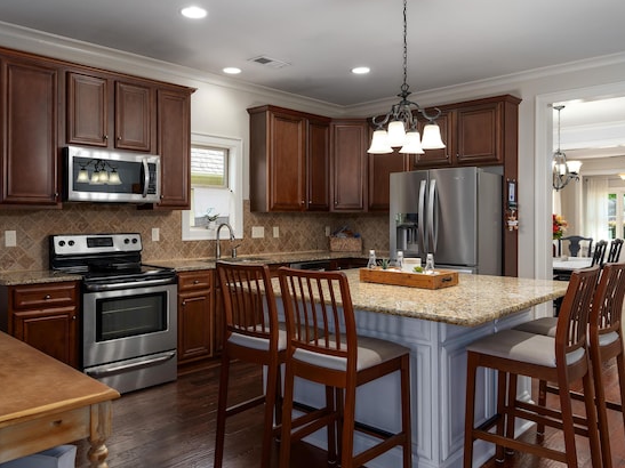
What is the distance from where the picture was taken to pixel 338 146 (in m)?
5.87

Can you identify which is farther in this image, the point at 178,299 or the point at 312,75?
the point at 312,75

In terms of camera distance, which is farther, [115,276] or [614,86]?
[614,86]

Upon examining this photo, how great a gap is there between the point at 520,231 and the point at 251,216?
102 inches

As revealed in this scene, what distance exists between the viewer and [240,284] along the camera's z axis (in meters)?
2.46

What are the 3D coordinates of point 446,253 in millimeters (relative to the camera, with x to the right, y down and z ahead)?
(1191, 179, 4777)

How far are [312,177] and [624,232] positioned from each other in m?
11.0

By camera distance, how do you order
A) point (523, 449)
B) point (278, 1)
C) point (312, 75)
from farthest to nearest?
point (312, 75)
point (278, 1)
point (523, 449)

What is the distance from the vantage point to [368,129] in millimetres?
5950

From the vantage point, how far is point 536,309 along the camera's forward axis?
4926 millimetres

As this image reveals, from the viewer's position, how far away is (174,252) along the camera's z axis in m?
4.72

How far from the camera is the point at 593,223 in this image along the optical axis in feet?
44.3

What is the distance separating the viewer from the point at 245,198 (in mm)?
5311

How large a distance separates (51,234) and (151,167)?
901mm

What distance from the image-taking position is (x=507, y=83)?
512 cm

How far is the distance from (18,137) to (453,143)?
376 centimetres

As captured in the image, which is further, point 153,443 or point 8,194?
point 8,194

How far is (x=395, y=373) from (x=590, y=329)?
877 millimetres

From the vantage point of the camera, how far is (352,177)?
591 cm

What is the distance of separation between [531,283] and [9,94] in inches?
138

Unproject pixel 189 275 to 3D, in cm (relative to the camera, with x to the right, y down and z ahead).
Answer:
(-98, 33, 417)

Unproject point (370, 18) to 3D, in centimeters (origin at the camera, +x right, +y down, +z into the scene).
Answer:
(39, -147, 363)

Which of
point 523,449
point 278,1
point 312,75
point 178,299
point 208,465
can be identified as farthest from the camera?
point 312,75
